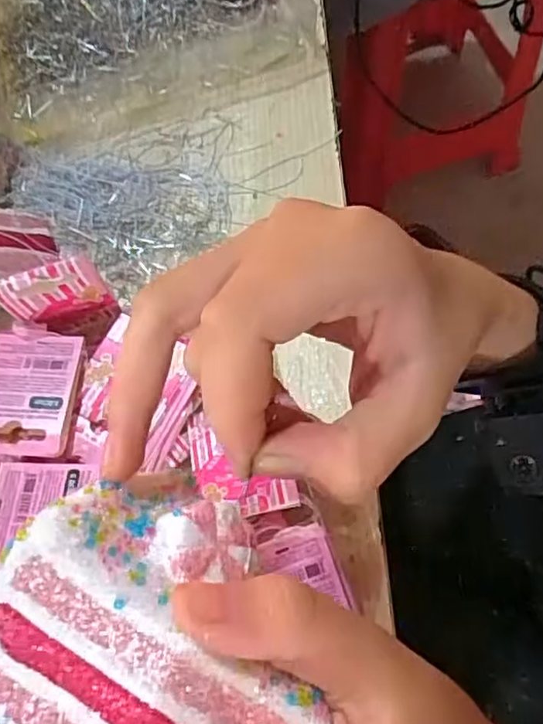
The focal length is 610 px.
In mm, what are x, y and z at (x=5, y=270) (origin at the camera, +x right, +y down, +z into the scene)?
(-135, -47, 316)

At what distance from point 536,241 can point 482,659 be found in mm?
965

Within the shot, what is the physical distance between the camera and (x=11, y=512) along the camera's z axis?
0.268m

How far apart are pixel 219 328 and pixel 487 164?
43.33 inches

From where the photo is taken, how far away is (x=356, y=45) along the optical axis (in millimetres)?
783

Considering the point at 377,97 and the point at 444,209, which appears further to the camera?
the point at 444,209

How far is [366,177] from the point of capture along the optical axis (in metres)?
1.061

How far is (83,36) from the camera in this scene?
0.398 meters

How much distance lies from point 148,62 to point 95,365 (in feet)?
0.714

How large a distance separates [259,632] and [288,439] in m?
0.046

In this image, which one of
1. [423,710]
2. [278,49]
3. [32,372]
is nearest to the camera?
[423,710]

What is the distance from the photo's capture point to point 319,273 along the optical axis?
0.148 meters

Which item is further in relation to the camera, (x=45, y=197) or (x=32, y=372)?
(x=45, y=197)

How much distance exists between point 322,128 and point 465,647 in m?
0.314

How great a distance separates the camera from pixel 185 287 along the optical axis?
17.6 cm

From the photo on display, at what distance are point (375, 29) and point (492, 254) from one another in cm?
52.9

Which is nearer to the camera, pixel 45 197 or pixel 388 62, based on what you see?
pixel 45 197

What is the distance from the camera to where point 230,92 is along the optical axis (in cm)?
38.4

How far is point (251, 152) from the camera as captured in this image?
36.7 cm

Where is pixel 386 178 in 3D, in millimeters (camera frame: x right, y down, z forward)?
(203, -327, 1067)

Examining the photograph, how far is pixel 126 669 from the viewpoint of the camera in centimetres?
14.8

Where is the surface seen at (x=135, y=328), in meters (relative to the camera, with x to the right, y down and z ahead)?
(-0.038, -0.010, 0.173)

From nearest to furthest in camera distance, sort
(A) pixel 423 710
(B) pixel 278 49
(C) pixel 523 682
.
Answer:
(A) pixel 423 710
(C) pixel 523 682
(B) pixel 278 49
